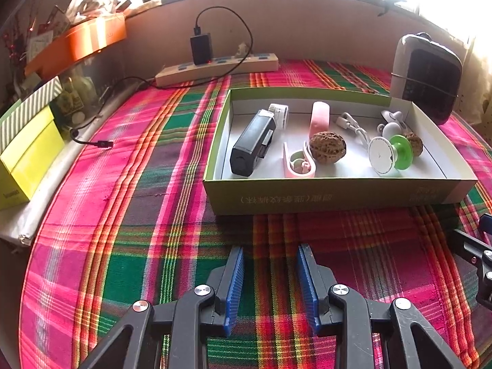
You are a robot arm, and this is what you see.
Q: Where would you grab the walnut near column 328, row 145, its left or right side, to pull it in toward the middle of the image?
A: left
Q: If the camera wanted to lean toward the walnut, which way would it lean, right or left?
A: right
